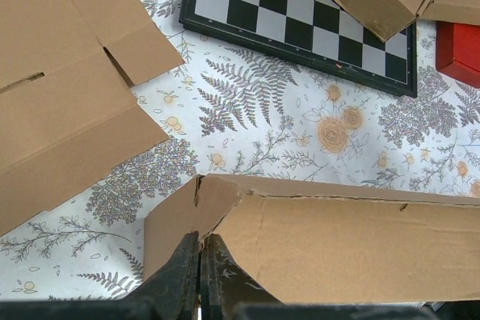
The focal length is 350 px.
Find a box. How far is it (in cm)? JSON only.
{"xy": [335, 244], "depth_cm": 19.5}
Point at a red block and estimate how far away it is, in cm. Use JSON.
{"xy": [466, 42], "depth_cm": 48.6}
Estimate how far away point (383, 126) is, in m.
0.445
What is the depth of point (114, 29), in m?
0.337
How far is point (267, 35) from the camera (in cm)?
38.7
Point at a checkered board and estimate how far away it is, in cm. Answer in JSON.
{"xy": [305, 31], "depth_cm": 40.5}
